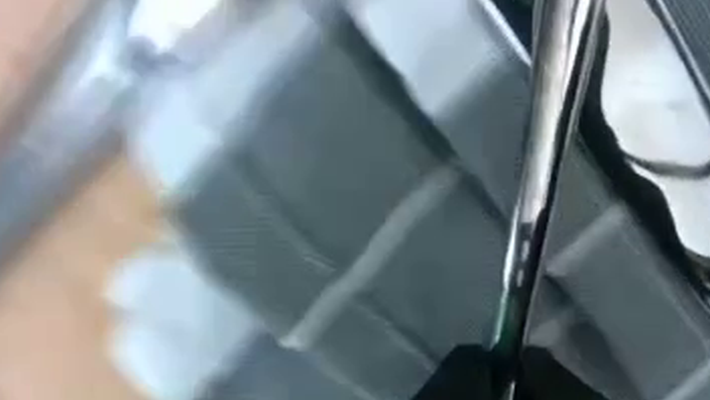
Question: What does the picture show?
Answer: A blurry close-up shows a slim, shiny metal rod in front of a grey surface marked with lines, with pale shapes and a tan area around it.

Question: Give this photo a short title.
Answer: Shiny Metal Rod Over Grey

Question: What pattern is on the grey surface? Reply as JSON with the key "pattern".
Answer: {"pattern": "crossing lines"}

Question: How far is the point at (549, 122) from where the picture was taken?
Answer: 9.2 cm

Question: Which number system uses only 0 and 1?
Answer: Binary

